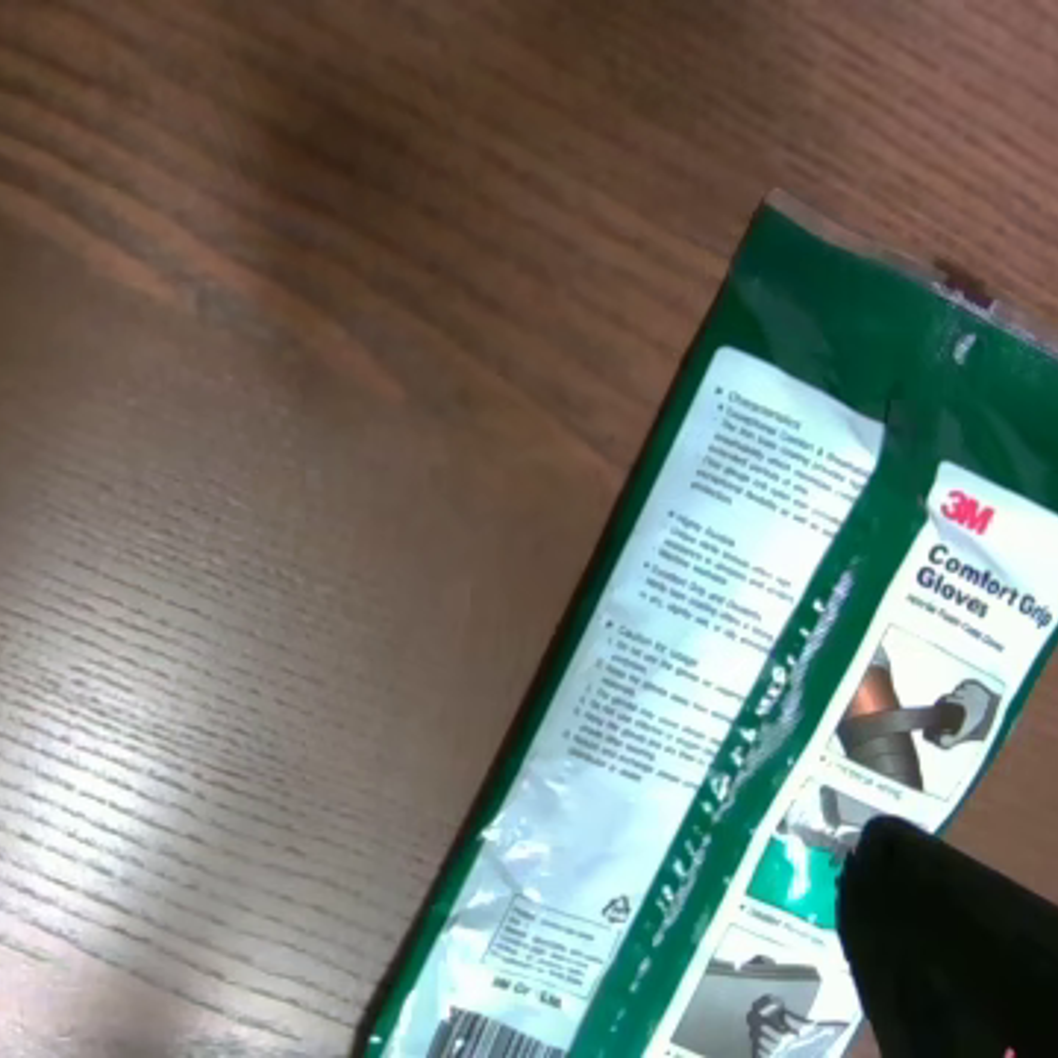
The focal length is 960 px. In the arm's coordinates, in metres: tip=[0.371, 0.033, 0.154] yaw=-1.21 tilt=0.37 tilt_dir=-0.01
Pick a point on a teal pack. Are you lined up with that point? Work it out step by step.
Teal pack: at (891, 474)
Spot straight below the gripper: (318, 592)
Error right in the picture ≈ 0.153 m
Error up in the picture ≈ 0.033 m
Picture right, in the arm's axes = (cos(yaw), sin(yaw)) = (cos(-1.21), sin(-1.21)) = (0.353, -0.936)
Picture up, in the arm's axes = (-sin(yaw), cos(yaw)) = (0.936, 0.353)
Move = error right × picture right + error up × picture up = 0.153 × (0.353, -0.936) + 0.033 × (0.936, 0.353) = (0.085, -0.132) m
Target = tip + move = (0.371, 0.033) + (0.085, -0.132) = (0.456, -0.099) m
Distance to move = √(0.085² + (-0.132)²) = 0.157 m
Lined up (within 0.02 m)? 0.157 ≥ 0.02, so no
